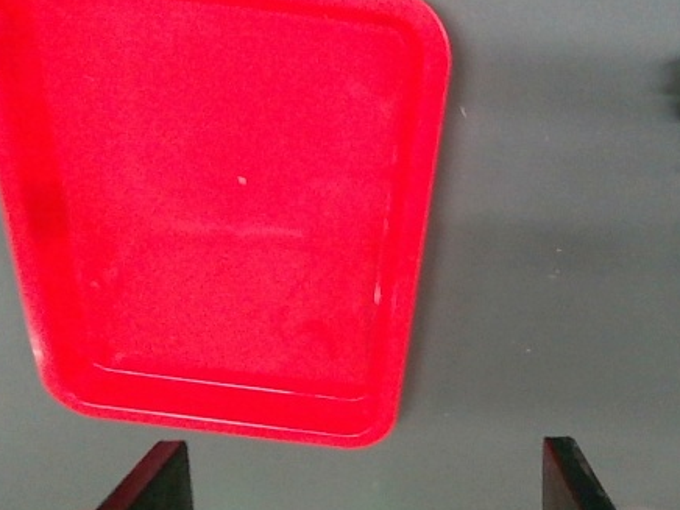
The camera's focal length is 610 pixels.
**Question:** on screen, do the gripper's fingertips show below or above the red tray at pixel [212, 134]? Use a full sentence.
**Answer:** The gripper's fingertips appear below the red tray at pixel [212, 134] in the picture.

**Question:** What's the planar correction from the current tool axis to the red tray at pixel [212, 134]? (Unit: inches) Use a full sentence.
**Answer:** The sideways and vertical offset from the gripper's axis to the red tray at pixel [212, 134] is 4.4 in left and 4.5 in up.

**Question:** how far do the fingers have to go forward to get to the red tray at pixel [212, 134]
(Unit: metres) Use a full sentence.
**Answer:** The axial distance from the jaws to the red tray at pixel [212, 134] is 0.225 m.

